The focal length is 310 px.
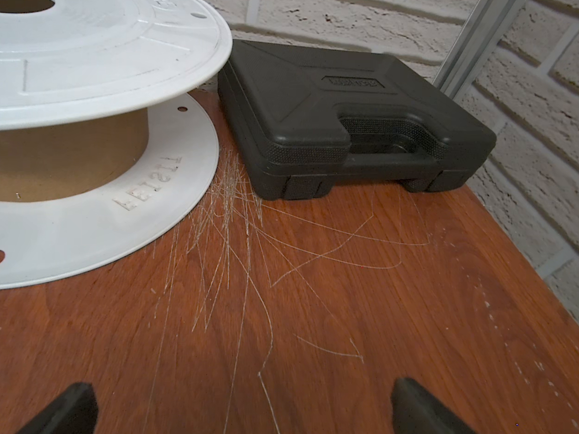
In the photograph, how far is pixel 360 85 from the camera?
1.028ft

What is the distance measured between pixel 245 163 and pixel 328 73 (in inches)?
4.80

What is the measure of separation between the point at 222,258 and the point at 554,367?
22.7 cm

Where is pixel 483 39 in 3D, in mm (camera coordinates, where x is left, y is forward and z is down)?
(-234, 425, -203)

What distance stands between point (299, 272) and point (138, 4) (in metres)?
0.215

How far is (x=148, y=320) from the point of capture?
0.170 m

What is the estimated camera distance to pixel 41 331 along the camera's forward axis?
150mm

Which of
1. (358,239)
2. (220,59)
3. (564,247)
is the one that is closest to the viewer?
(220,59)

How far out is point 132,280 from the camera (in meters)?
0.183

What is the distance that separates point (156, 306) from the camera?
0.577ft

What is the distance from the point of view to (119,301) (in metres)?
0.172

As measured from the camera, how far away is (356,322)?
0.678ft

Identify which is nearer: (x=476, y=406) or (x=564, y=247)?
(x=476, y=406)

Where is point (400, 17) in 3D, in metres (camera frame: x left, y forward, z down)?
(-0.139, 0.431, -0.240)

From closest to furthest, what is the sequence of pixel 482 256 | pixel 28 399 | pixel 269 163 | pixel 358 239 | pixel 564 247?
1. pixel 28 399
2. pixel 269 163
3. pixel 358 239
4. pixel 482 256
5. pixel 564 247

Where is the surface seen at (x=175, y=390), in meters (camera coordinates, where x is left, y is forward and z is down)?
(0.059, 0.151, 0.083)

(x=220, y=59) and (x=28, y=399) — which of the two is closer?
(x=28, y=399)

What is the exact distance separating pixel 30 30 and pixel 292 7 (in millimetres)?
319

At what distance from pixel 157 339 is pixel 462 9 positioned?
0.512m

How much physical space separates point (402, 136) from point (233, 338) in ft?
0.791

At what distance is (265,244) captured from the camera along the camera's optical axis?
0.228 m

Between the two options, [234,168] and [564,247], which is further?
[564,247]

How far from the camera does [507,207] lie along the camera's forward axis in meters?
0.404
